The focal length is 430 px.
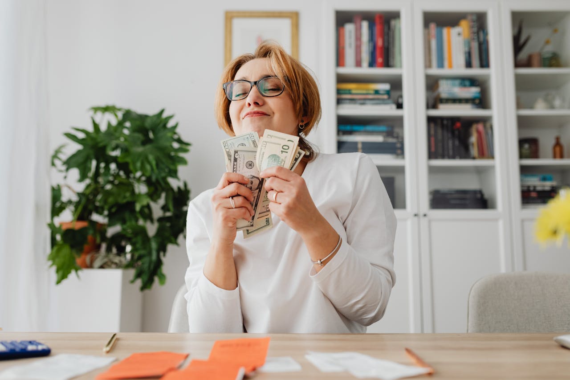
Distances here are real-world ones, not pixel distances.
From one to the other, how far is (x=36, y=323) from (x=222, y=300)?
159 centimetres

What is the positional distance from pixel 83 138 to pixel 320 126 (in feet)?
4.54

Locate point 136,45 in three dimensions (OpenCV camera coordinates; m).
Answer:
(-1.05, -1.02, 3.06)

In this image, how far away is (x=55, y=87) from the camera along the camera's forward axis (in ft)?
9.86

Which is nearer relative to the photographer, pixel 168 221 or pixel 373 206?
pixel 373 206

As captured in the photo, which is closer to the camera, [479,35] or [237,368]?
[237,368]

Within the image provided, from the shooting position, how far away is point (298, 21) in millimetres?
3045

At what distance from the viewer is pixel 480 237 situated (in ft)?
8.34

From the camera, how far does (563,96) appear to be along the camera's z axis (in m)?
2.74

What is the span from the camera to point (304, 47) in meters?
3.02

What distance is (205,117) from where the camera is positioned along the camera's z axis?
117 inches

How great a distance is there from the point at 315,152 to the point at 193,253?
1.64ft

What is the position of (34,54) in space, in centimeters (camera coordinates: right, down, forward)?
(-129, -70, 224)

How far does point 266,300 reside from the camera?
43.0 inches

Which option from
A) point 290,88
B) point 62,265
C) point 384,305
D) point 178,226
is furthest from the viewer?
point 178,226

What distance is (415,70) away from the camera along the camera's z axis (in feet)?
8.71

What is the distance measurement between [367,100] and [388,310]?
1264 millimetres

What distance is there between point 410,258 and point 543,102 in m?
1.31

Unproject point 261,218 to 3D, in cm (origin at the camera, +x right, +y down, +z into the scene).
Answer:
(-6, 7, 113)

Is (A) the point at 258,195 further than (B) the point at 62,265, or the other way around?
(B) the point at 62,265

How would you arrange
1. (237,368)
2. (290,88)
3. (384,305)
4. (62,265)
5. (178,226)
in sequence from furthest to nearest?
1. (178,226)
2. (62,265)
3. (290,88)
4. (384,305)
5. (237,368)

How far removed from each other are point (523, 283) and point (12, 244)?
2.16 meters

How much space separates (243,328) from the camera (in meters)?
1.15
